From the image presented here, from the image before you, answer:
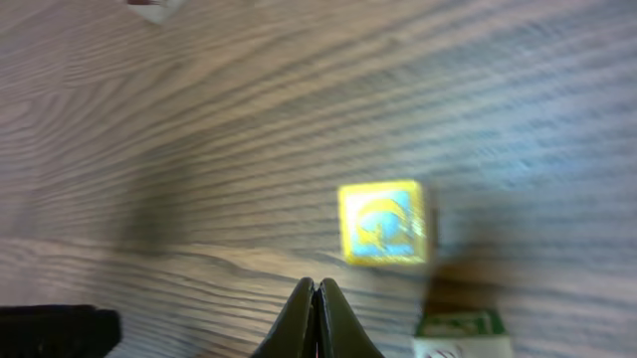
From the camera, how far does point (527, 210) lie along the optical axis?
123 millimetres

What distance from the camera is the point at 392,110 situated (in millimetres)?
150

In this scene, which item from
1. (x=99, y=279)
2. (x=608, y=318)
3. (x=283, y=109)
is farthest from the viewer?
(x=99, y=279)

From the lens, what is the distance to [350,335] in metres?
0.061

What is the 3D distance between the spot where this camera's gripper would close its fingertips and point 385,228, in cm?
3.6

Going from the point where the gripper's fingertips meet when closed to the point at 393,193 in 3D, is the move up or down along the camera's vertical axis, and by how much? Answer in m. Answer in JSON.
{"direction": "up", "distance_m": 0.029}

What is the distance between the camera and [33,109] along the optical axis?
0.938ft

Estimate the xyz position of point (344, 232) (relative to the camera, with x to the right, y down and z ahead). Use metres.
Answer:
(0.011, 0.020, 0.121)

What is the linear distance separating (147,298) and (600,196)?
23.4 cm

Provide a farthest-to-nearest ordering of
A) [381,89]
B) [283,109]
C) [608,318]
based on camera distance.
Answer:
[283,109] → [381,89] → [608,318]

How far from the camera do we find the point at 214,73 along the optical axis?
0.653 feet

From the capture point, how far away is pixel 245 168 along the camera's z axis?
18.0 cm

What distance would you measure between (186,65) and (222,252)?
124 mm

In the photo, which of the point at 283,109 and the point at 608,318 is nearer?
the point at 608,318

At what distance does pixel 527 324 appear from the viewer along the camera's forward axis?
0.119m

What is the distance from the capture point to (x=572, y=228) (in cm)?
11.7

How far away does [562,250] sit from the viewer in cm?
11.7

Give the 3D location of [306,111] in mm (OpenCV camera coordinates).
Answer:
(-5, -34, 169)

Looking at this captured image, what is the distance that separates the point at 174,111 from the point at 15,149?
0.200 m

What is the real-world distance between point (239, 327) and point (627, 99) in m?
0.194

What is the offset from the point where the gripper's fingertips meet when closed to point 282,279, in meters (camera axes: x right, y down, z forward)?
(-0.017, 0.017, 0.068)

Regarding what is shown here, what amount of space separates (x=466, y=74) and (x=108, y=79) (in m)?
0.249

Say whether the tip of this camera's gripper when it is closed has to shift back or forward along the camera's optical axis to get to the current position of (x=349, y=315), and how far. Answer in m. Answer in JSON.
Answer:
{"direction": "back", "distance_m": 0.025}

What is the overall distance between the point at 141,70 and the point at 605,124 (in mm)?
262

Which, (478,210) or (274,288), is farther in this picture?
(274,288)

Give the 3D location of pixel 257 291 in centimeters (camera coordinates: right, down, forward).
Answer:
(-3.0, 6.0, 16.8)

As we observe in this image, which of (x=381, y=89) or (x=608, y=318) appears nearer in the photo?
(x=608, y=318)
